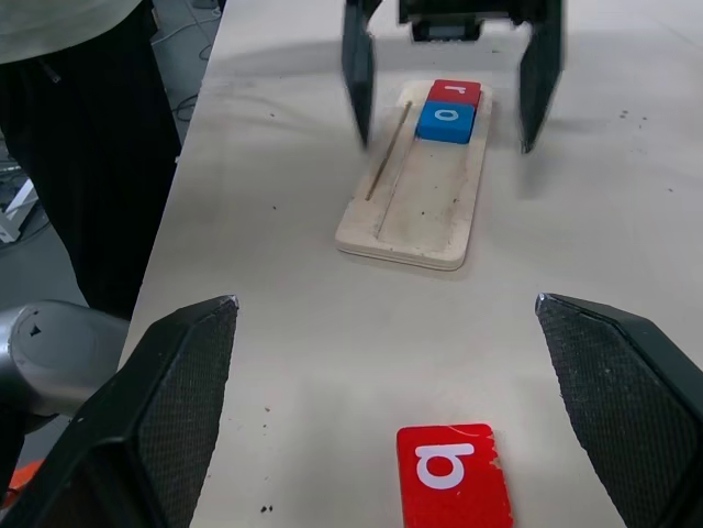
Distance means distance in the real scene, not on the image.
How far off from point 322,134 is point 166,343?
0.695ft

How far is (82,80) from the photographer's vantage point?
49.6cm

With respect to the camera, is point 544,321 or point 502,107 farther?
point 502,107

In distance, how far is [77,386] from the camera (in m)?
0.322

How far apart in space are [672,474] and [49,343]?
0.377 metres

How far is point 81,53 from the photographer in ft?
1.576

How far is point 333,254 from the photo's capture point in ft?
0.647

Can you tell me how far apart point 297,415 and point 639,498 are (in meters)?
0.103

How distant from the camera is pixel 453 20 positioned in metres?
0.219

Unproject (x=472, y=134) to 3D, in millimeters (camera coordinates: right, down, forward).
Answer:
(73, -74, 247)

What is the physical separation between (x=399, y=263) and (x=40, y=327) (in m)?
0.296

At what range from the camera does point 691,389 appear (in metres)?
0.061

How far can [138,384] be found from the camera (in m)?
0.062

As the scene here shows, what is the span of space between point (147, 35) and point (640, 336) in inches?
26.42

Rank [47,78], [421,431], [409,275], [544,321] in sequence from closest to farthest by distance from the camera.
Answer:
[544,321] < [421,431] < [409,275] < [47,78]

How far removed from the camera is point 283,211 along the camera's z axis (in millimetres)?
219

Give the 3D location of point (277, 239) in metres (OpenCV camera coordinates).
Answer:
(-0.033, -0.011, 0.207)

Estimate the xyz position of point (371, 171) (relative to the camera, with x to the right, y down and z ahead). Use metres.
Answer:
(0.014, -0.050, 0.233)

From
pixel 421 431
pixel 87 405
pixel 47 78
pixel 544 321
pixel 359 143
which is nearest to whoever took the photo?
pixel 87 405

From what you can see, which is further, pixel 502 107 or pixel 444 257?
pixel 502 107

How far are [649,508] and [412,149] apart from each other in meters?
0.205

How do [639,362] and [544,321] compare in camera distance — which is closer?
[639,362]

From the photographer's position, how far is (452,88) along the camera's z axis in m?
0.270
